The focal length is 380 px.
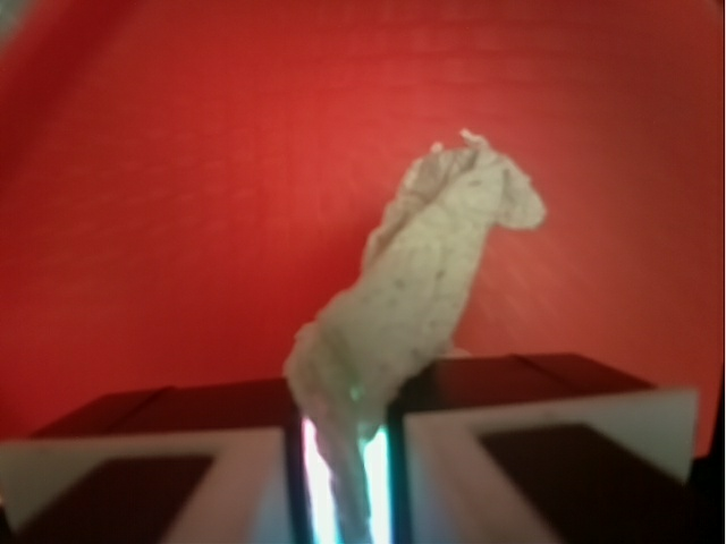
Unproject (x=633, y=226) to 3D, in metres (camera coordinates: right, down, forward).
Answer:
(0.074, -0.013, 0.092)

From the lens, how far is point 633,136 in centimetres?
9.1

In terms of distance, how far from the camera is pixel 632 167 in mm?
91

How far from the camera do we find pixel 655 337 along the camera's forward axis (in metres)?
0.092

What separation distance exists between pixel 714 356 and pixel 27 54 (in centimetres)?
21.3

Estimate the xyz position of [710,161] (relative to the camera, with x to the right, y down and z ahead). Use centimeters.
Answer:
(9.9, -3.2, 9.0)

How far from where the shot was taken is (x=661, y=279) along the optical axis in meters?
0.092

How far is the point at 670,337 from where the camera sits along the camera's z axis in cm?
9.2

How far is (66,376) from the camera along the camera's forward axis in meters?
0.101

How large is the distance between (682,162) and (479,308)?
0.222 ft

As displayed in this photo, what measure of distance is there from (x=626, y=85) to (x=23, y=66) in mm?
168

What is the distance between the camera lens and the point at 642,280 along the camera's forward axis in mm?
92

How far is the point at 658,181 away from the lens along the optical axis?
91mm
